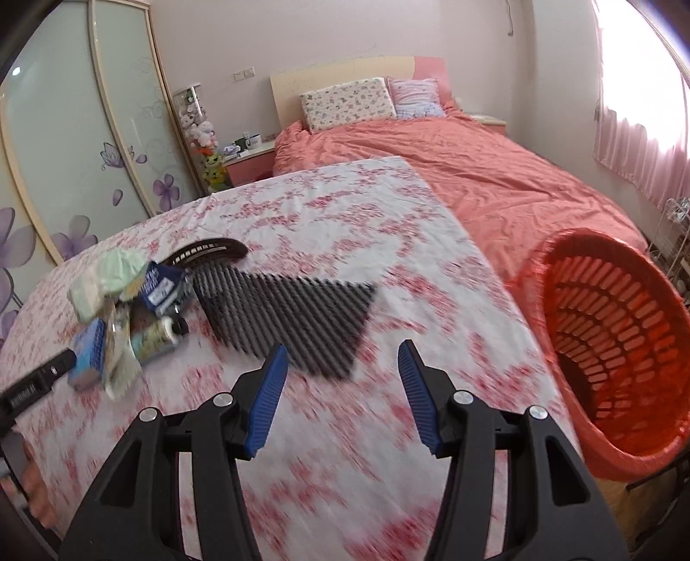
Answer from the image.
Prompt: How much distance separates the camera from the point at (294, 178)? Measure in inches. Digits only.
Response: 15.2

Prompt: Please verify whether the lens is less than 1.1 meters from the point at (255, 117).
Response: nope

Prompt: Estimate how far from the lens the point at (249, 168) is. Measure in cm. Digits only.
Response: 173.4

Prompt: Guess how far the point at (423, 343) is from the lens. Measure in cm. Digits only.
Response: 15.6

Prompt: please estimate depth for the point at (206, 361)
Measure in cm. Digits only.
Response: 16.8

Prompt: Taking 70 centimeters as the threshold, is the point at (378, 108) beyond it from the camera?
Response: yep

